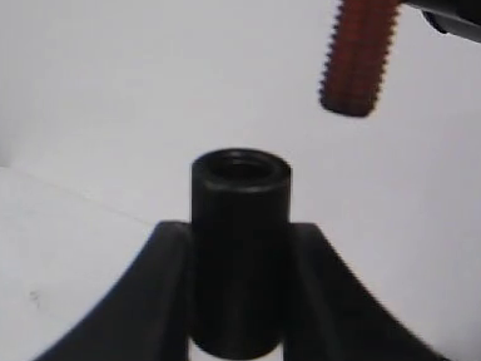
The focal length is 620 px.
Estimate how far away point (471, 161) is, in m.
0.644
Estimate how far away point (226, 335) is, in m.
0.106
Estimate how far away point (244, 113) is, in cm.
70.5
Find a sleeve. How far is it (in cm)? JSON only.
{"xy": [242, 251], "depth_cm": 10.2}
